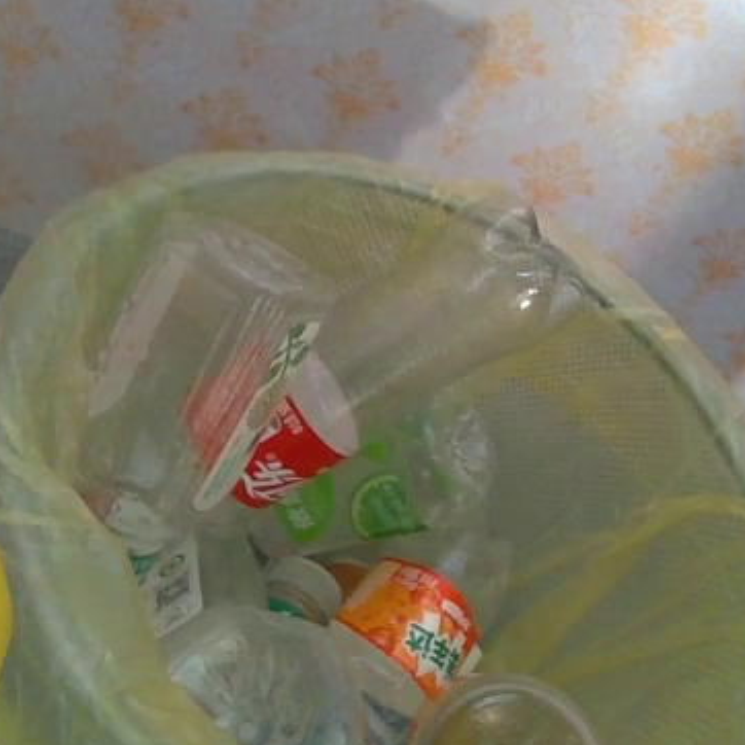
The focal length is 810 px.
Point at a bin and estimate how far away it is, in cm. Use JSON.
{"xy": [636, 499], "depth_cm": 33.5}
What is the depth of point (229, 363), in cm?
26.3
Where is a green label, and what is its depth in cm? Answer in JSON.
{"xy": [385, 513], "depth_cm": 36.8}
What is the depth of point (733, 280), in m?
0.577
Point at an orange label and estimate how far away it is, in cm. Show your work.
Pixel: (404, 610)
Opposite edges: (367, 578), (467, 662)
Apparent size = sqrt((467 - 367)^2 + (662 - 578)^2) = 131 px
True size: about 5.4 cm
Distance = focal length * true size / apparent size = 810 * 5.4 / 131 = 33.4 cm
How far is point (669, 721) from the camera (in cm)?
27.7
